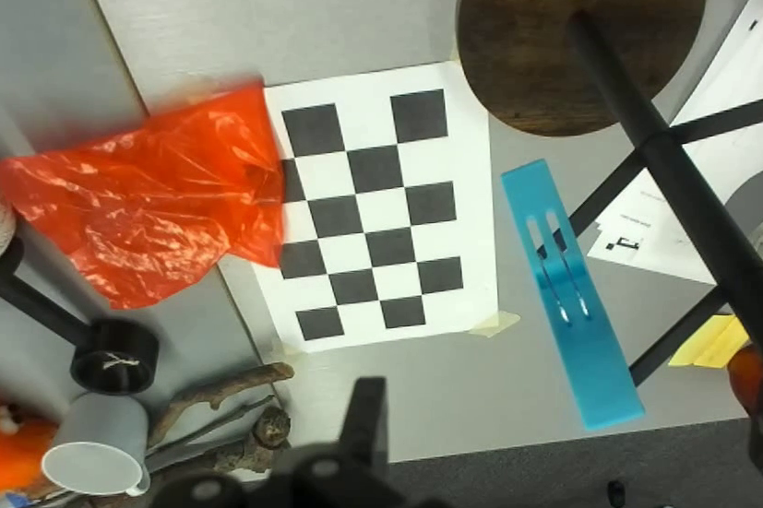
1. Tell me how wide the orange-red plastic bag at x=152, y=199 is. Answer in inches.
7.2 in
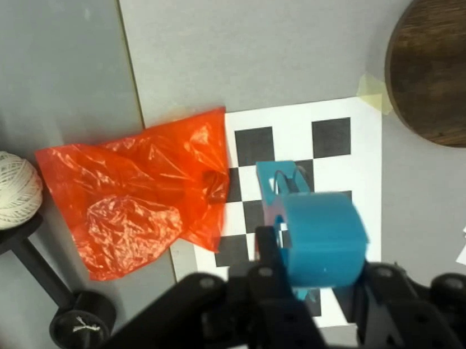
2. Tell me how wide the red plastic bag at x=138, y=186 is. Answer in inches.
7.1 in
